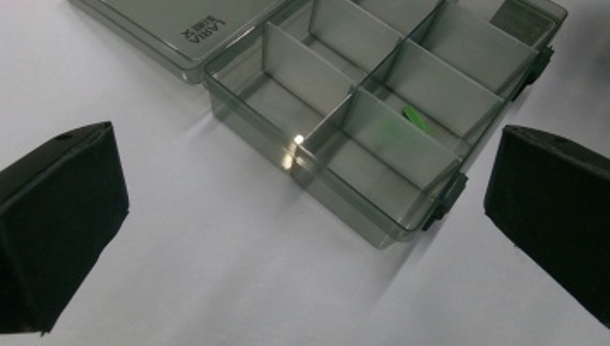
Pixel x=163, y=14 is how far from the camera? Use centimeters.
Depth: 24.0 centimeters.
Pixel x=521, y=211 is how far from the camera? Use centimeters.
Depth: 8.3 centimeters.
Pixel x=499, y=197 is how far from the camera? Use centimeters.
Depth: 8.9 centimeters.
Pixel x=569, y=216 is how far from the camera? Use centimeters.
Depth: 7.2 centimeters.
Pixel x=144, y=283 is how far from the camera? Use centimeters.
Depth: 17.4 centimeters.
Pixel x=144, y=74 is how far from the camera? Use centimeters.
Depth: 22.6 centimeters.
